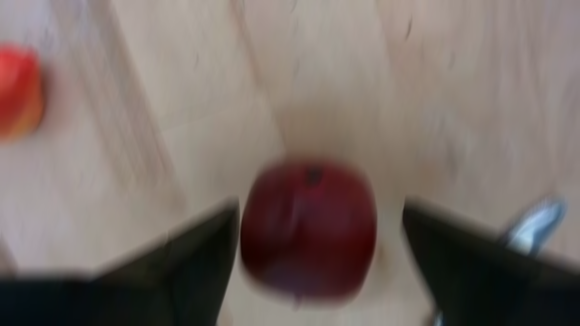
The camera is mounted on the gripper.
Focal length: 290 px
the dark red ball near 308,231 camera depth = 7.7 cm.
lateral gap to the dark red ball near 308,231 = Left 0.6 cm.
